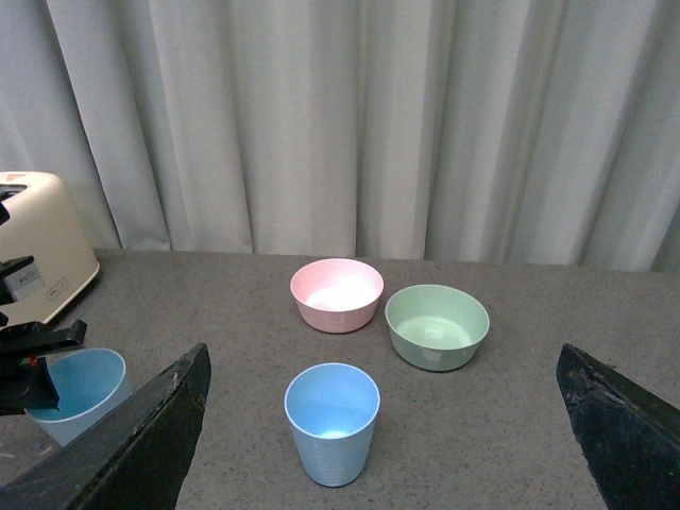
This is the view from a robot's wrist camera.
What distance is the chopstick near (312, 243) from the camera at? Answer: chopstick not found
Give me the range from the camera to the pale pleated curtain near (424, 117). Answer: roughly 57.3 cm
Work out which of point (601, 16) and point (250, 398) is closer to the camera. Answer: point (250, 398)
